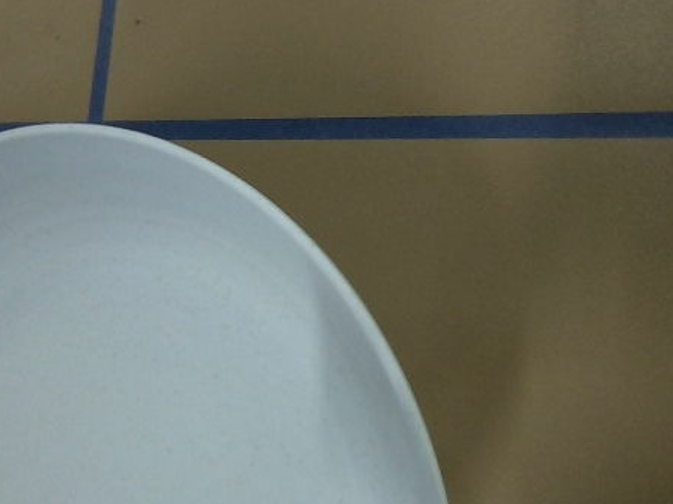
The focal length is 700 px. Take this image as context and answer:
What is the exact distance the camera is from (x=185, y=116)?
0.351 metres

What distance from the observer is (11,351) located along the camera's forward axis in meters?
0.215

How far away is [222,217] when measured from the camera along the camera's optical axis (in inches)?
7.21

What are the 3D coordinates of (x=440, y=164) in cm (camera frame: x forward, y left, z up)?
(29.4, -4.4, 3.7)

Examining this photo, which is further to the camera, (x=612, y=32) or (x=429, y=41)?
(x=429, y=41)

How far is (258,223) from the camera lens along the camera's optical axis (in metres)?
0.179

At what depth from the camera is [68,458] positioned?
0.208m

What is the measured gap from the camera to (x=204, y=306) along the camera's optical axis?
19.1 centimetres

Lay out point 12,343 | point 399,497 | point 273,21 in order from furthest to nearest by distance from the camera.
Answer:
point 273,21 > point 12,343 > point 399,497

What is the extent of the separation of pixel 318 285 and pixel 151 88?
0.737 feet

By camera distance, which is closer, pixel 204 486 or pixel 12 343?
pixel 204 486

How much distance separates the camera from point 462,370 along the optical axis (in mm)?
284

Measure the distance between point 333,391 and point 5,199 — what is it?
10.7 cm

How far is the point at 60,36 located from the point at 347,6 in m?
0.171

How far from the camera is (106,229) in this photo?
0.650 feet

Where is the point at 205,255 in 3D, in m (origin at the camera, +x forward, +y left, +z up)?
(0.189, 0.035, -0.001)

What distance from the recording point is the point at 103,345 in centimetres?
20.3

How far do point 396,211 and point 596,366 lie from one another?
4.08 inches

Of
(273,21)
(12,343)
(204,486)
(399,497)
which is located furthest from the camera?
(273,21)

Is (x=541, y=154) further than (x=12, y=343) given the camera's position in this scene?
Yes

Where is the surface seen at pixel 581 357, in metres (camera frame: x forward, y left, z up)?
(0.265, -0.095, -0.041)

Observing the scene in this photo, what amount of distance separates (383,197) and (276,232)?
5.25 inches

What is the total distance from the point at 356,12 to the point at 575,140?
118 millimetres
